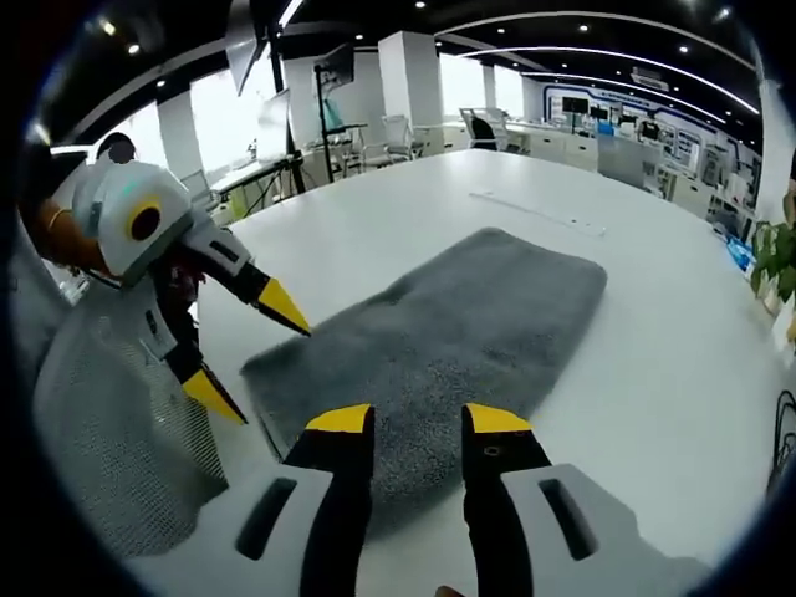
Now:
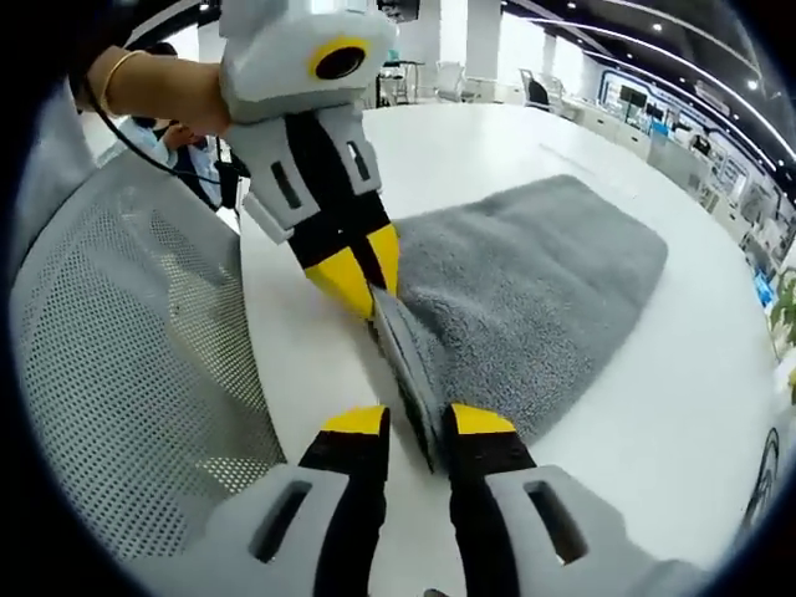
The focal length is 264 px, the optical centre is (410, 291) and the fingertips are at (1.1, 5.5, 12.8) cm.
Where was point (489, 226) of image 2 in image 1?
[392, 317]
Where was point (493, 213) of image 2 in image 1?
[397, 300]
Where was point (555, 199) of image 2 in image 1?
[467, 264]
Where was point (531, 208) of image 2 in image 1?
[438, 283]
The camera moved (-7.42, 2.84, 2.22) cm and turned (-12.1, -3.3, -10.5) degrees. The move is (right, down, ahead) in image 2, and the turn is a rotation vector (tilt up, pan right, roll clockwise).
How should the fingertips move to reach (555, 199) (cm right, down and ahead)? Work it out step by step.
In image 1: (467, 264)
Lens distortion: too large to triangulate
Depth by eye ≈ 25.6 cm
Right of the camera ≈ 16.6 cm
Down from the camera ≈ -10.5 cm
From the fingertips = (right, down, depth) - fingertips = (16.6, -10.5, 25.6) - (1.1, 5.5, 12.8) = (15.5, -16.0, 12.8) cm
Between the fingers? no
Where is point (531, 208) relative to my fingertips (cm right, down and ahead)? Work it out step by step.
In image 1: (438, 283)
Lens distortion: too large to triangulate
Depth by eye ≈ 24.1 cm
Right of the camera ≈ 12.5 cm
Down from the camera ≈ -8.5 cm
From the fingertips = (right, down, depth) - fingertips = (12.5, -8.5, 24.1) - (1.1, 5.5, 12.8) = (11.4, -14.0, 11.3) cm
Between the fingers? no
